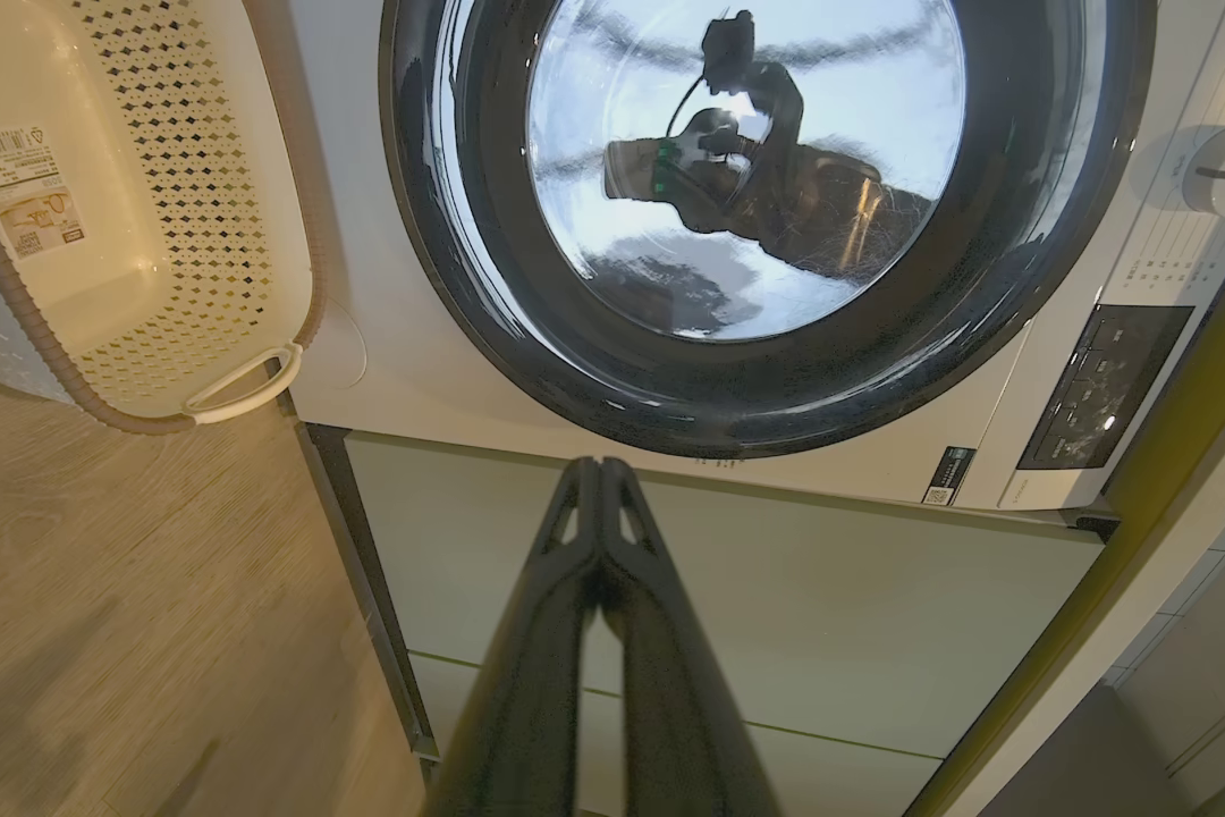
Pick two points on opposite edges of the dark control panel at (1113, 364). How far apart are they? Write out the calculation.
Physical size ~ 14.5 cm
Opposite edges: (1057, 469), (1145, 306)
Size in the image = sqrt((1145 - 1057)**2 + (469 - 306)**2) = 185 px
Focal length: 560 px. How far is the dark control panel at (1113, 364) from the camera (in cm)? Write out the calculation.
Depth = focal length * physical size / size in the image = 560 * 14.5 / 185 = 43.9 cm
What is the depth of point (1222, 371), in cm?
38.3
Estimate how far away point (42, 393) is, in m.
0.32
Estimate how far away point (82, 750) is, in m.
0.44
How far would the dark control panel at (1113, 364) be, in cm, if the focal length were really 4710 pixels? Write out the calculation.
Depth = focal length * physical size / size in the image = 4710 * 14.5 / 185 = 369.2 cm
